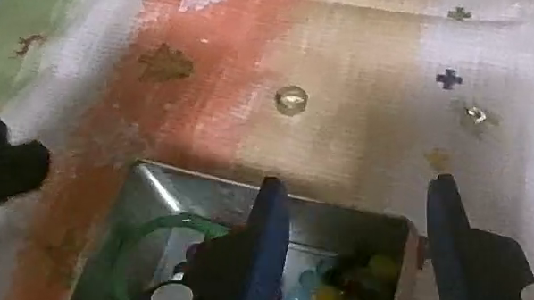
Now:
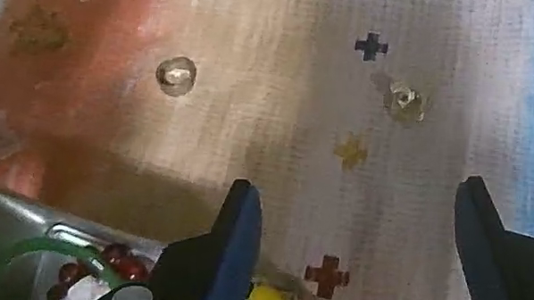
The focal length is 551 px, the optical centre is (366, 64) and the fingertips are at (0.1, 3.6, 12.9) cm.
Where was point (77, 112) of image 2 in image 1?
[203, 127]
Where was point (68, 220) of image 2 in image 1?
[200, 207]
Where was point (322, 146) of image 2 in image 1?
[412, 155]
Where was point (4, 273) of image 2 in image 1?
[136, 250]
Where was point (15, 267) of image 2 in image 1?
[147, 245]
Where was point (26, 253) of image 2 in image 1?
[158, 232]
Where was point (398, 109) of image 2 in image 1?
[473, 125]
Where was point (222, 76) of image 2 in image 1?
[329, 101]
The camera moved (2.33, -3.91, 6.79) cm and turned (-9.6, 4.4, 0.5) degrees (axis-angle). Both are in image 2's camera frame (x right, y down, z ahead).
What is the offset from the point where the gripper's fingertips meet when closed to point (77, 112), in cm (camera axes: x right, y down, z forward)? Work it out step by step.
Same point in image 1: (203, 127)
Lens distortion: too large to triangulate
Depth by eye ≈ 25.4 cm
Right of the camera ≈ -14.8 cm
Down from the camera ≈ 2.4 cm
Offset = (right, down, depth) − fingertips = (-14.8, 2.4, 25.4) − (0.1, 3.6, 12.9) = (-14.9, -1.2, 12.5) cm
Between the fingers? no
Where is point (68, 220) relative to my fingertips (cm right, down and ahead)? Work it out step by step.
Same point in image 1: (200, 207)
Lens distortion: too large to triangulate
Depth by eye ≈ 17.7 cm
Right of the camera ≈ -11.1 cm
Down from the camera ≈ 5.8 cm
Offset = (right, down, depth) − fingertips = (-11.1, 5.8, 17.7) − (0.1, 3.6, 12.9) = (-11.2, 2.2, 4.8) cm
Between the fingers? no
